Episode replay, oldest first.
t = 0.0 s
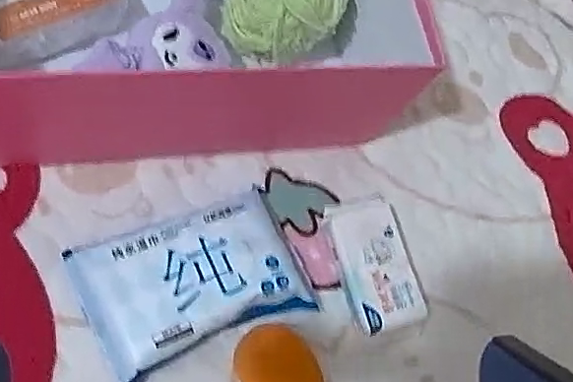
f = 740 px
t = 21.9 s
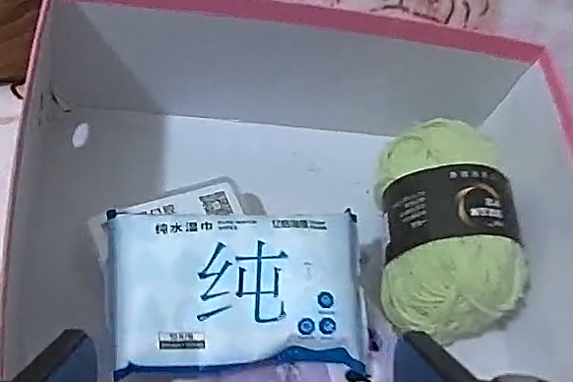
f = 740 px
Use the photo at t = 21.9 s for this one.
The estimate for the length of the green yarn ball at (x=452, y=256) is 123 millimeters.
